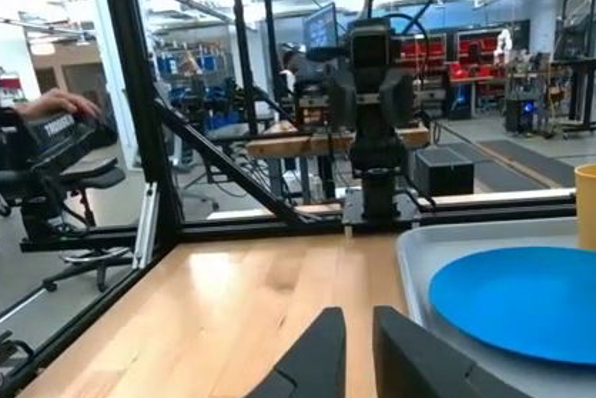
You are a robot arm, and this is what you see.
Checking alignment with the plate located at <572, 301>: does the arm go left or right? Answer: right
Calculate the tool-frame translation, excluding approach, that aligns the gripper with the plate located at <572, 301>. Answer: 0.249 m to the right, then 0.160 m down
